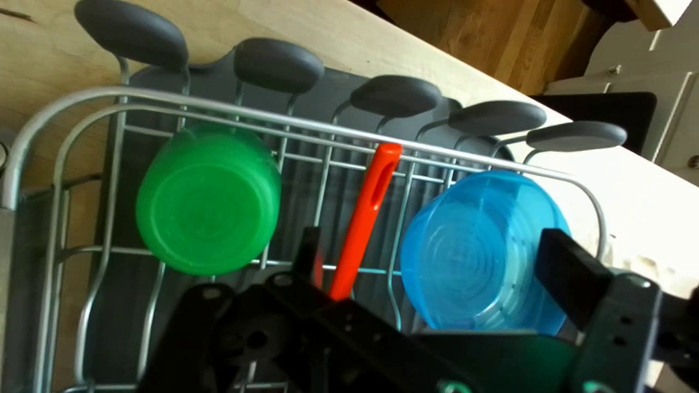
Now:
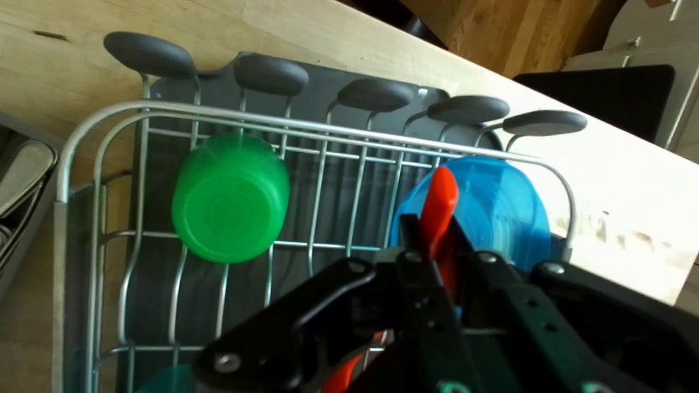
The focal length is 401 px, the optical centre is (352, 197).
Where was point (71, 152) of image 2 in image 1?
[25, 146]
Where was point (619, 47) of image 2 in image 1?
[600, 74]
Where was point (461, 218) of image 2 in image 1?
[475, 238]
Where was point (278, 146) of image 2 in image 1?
[276, 152]
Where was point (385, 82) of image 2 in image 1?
[413, 81]
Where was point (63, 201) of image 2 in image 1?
[11, 207]
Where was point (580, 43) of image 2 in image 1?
[562, 69]
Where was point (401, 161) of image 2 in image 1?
[411, 174]
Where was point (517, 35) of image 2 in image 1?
[502, 57]
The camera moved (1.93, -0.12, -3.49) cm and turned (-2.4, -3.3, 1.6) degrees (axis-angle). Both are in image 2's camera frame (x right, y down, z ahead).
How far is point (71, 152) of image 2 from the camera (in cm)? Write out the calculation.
In image 1: (25, 146)
Lens distortion: small
Without the rotation = (25, 146) rotated by (2.4, 3.3, -1.6) degrees = (59, 140)
Parallax in x = 59 - 71 = -12 px
Pixels from centre = 59 - 352 = -293 px
Depth = (focal length * move right - pixels from centre * move ahead) / parallax = (401 * 1.93 - (-293) * (-3.49)) / (-12) = (773.93 - 1022.57) / (-12) = -248.64 / (-12) = 20.7 cm
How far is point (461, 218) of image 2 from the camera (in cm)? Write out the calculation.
In image 1: (475, 238)
Lens distortion: small
Without the rotation = (475, 238) rotated by (2.4, 3.3, -1.6) degrees = (501, 218)
Parallax in x = 501 - 461 = 40 px
Pixels from centre = 501 - 352 = 149 px
Depth = (focal length * move right - pixels from centre * move ahead) / parallax = (401 * 1.93 - 149 * (-3.49)) / 40 = (773.93 - (-520.01)) / 40 = 1293.94 / 40 = 32.3 cm
